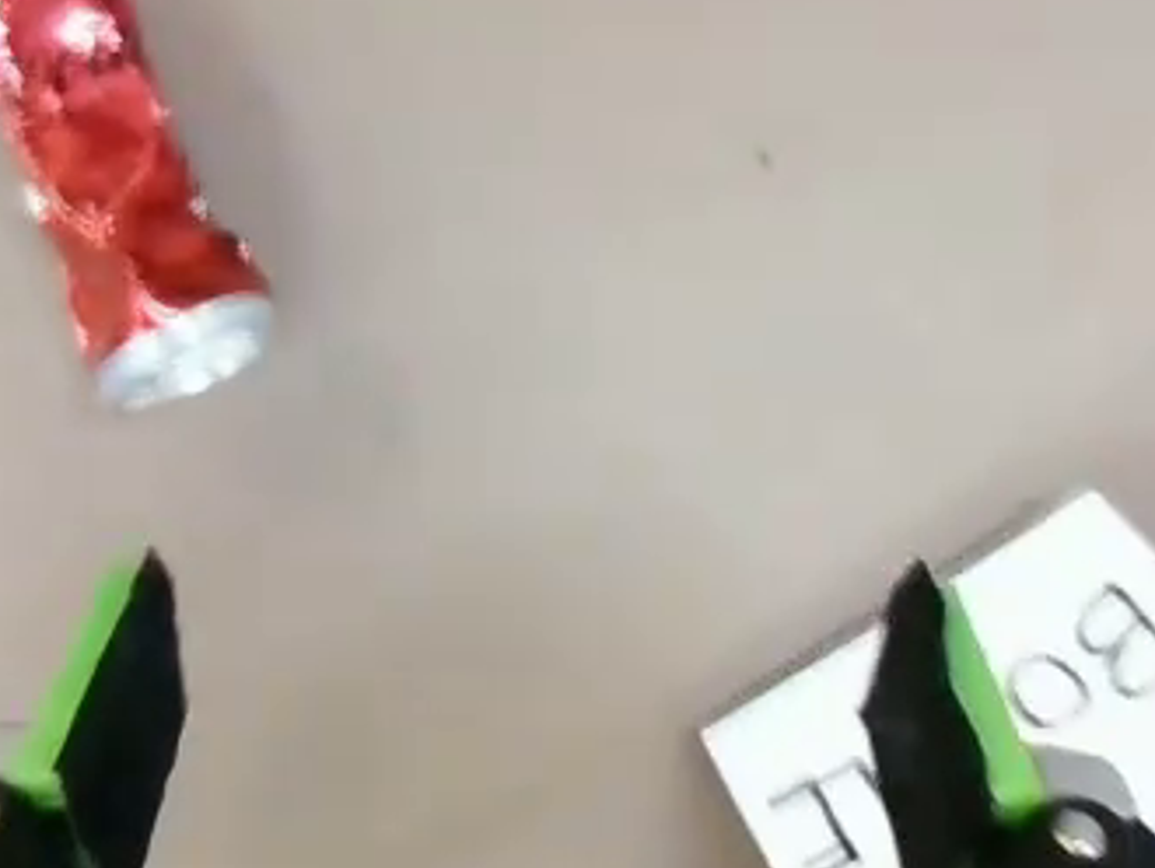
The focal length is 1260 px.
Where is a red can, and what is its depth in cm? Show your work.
Pixel: (96, 194)
Edge pixels: (25, 186), (172, 121)
Apparent size = √((172 - 25)² + (186 - 121)²) = 161 px
True size ≈ 4.2 cm
Depth = focal length · true size / apparent size = 1260 · 4.2 / 161 = 32.9 cm
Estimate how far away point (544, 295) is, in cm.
35.3
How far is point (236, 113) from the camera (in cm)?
35.6
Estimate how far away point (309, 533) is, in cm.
34.3
